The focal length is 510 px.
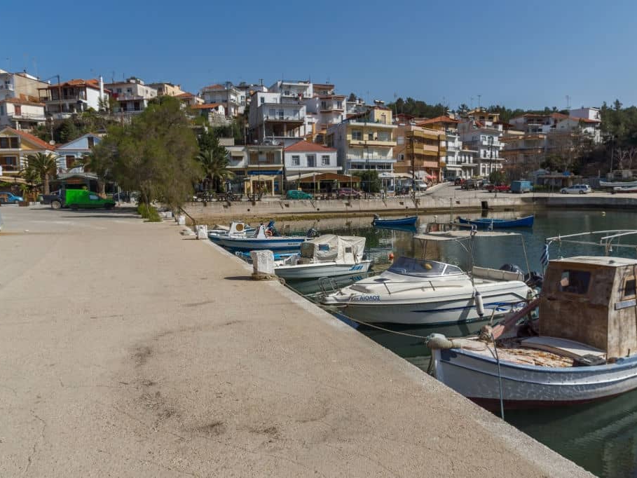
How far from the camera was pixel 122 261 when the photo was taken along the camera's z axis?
1731cm

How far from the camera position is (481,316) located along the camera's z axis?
48.1 feet

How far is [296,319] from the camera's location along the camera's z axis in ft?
32.3

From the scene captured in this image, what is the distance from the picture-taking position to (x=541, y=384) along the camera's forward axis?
30.2ft

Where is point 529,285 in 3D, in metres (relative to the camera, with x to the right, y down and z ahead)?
(7.08, 1.56, 17.07)

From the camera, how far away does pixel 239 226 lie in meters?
32.9

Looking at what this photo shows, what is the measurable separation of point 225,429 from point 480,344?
20.9 feet

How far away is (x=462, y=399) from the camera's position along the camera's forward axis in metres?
6.19

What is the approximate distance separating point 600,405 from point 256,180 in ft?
218

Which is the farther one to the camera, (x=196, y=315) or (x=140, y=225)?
(x=140, y=225)

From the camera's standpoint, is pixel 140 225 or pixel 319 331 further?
pixel 140 225

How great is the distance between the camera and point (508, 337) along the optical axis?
1108 cm

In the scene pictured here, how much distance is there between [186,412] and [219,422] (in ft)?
1.56

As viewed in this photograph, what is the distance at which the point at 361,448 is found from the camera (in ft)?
16.3

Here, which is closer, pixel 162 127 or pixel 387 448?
pixel 387 448

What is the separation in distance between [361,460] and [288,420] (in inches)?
41.6

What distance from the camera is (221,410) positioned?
18.9 feet

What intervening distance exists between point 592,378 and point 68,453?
8.74 m

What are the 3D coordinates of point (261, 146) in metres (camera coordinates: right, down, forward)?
(-8.29, -13.29, 73.00)

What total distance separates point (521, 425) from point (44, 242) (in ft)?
71.5

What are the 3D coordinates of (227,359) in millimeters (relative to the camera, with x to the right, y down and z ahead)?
(-1342, 1769, 7451)

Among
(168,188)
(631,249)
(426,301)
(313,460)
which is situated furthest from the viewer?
(168,188)

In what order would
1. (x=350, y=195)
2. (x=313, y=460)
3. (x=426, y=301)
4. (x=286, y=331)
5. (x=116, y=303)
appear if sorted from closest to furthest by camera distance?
(x=313, y=460) < (x=286, y=331) < (x=116, y=303) < (x=426, y=301) < (x=350, y=195)
